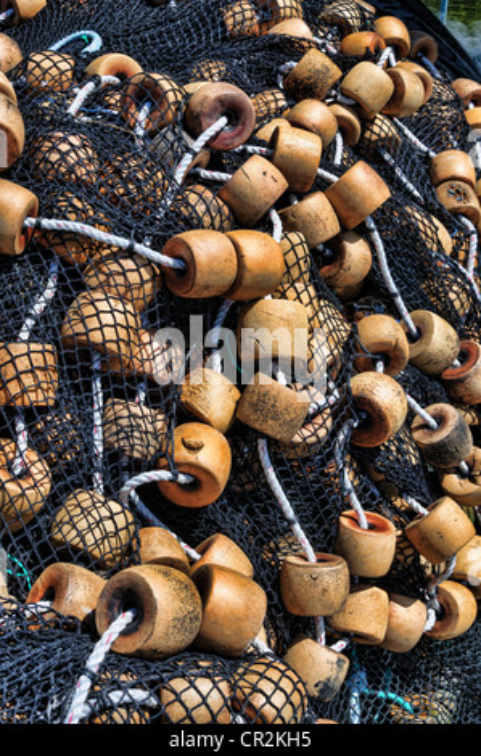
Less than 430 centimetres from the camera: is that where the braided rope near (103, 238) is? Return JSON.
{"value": true}
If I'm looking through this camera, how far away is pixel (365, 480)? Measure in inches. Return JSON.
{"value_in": 95.5}
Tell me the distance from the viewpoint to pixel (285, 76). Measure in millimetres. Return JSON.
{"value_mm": 2711}
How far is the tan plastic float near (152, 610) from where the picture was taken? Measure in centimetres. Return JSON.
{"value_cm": 188.5}
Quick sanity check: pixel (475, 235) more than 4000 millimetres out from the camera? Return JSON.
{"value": false}
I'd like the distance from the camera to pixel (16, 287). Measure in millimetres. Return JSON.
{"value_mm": 2169}
